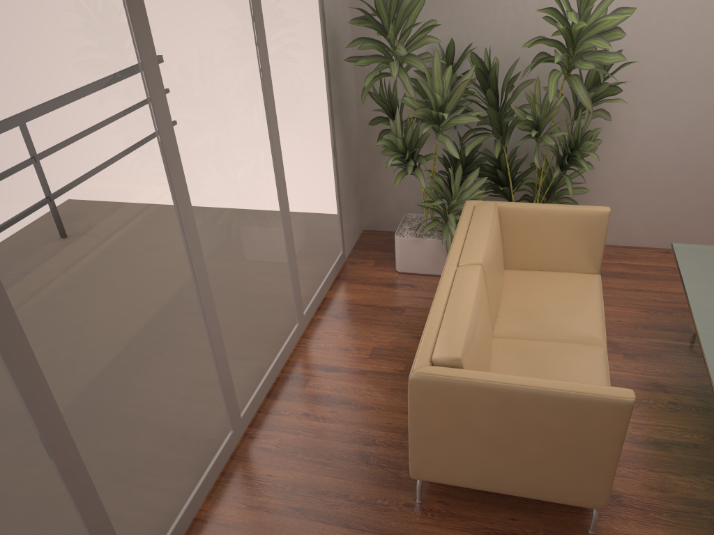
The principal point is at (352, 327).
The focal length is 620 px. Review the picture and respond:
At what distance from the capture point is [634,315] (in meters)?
4.10

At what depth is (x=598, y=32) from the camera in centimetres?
354

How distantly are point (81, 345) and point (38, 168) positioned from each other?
0.59 metres

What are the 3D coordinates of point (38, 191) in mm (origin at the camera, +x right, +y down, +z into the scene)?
(-933, -403, 1831)

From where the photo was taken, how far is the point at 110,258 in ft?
7.14

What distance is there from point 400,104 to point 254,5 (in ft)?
6.31

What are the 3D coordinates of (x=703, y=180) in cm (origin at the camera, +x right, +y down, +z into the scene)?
(254, -106, 445)

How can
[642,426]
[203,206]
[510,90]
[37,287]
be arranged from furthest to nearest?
1. [510,90]
2. [642,426]
3. [203,206]
4. [37,287]

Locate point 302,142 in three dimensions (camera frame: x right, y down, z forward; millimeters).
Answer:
(-307, -1150, 3827)

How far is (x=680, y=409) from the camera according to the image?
3.34m

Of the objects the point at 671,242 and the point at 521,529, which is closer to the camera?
the point at 521,529

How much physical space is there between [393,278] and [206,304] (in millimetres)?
2120

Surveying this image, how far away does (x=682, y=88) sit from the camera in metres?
4.16

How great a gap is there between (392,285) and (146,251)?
8.24ft

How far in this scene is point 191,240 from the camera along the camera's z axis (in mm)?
2670

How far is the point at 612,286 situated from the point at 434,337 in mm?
2301

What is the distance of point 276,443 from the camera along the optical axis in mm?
3348

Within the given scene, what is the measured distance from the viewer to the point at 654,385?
3.52 m

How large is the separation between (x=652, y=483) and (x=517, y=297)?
4.03ft

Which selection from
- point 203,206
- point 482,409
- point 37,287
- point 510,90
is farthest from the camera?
point 510,90

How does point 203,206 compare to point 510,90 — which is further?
point 510,90

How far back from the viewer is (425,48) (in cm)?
446

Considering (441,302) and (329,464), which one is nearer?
(441,302)
